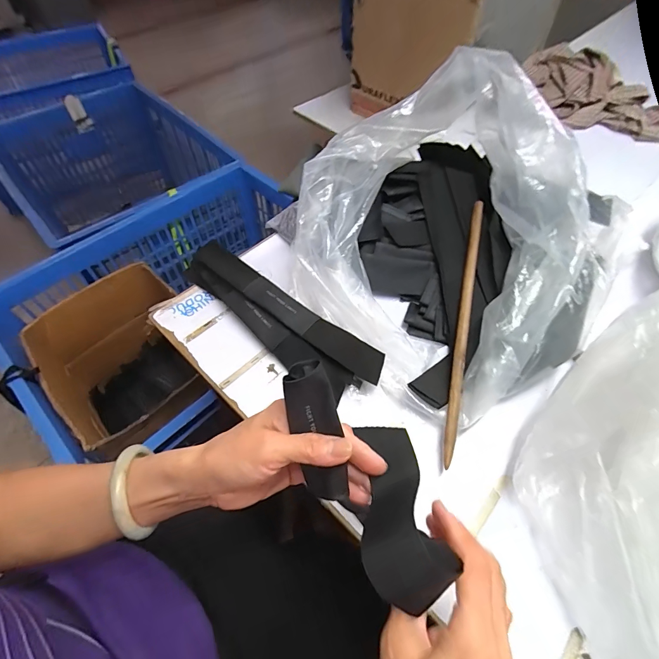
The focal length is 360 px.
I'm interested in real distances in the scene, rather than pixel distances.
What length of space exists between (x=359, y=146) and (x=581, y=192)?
0.264 meters

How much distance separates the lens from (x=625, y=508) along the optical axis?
10.90 inches

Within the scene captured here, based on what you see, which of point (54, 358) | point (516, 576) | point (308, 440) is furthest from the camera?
point (54, 358)

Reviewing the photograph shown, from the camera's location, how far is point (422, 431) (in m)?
0.399

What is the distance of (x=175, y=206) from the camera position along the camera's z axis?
1.077 m

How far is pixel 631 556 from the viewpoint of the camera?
27.0cm

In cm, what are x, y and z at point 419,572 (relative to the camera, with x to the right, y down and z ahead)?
(4.9, 13.1, 19.5)

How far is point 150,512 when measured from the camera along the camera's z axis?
10.68 inches

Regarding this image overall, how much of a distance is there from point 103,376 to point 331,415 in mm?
967

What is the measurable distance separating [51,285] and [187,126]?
771 mm

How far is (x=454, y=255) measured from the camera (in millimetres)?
474

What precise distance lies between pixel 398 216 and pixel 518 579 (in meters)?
0.439

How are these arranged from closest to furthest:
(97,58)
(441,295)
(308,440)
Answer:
1. (308,440)
2. (441,295)
3. (97,58)

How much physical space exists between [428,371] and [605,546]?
20.7 cm

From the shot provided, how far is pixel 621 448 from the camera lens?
282 millimetres

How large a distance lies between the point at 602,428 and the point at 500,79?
384mm

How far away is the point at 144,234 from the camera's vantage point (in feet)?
3.463

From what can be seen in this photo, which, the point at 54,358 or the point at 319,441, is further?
the point at 54,358

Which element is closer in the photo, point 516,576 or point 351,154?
point 516,576

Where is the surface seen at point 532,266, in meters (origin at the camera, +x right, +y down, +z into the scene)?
(0.223, -0.069, 0.397)

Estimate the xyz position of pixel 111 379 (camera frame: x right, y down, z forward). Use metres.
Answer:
(-0.605, 0.138, 1.001)

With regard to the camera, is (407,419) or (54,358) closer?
(407,419)

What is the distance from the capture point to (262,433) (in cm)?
25.1
